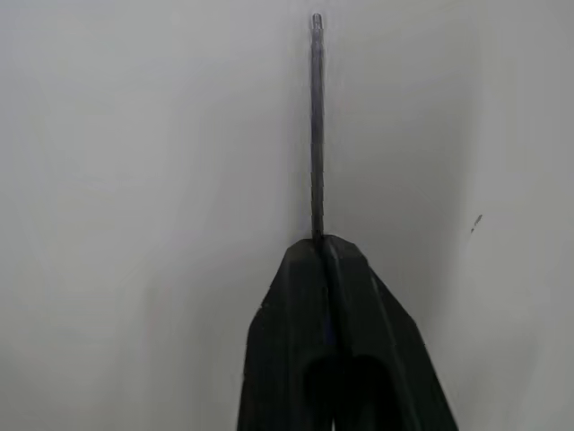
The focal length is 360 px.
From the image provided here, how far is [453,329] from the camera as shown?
118mm

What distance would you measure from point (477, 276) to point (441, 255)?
0.051ft

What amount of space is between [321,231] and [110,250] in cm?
6.1

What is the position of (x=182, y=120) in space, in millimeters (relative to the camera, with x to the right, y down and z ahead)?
(-26, -24, 91)

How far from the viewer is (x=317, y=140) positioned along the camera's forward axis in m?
0.093

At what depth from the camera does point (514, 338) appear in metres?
0.123

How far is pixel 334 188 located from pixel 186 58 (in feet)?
0.163

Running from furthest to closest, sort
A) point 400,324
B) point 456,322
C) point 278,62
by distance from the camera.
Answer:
1. point 456,322
2. point 278,62
3. point 400,324

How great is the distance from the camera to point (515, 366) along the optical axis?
0.416 feet

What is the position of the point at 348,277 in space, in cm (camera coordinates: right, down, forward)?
(1.3, 1.2, 7.1)

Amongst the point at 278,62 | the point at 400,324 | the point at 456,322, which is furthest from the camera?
the point at 456,322

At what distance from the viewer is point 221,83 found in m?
0.088

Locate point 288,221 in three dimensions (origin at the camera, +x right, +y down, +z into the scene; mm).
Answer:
(1, 2, 99)

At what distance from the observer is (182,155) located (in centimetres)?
9.3

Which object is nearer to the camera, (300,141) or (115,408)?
(300,141)

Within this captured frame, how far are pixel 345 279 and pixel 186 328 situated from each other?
0.061 meters

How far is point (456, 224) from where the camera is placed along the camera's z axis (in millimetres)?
105

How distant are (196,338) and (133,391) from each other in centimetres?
3.1

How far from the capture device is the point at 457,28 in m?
0.090

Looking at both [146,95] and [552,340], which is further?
[552,340]

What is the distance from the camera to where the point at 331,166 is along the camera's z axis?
95 millimetres

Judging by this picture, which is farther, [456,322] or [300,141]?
[456,322]
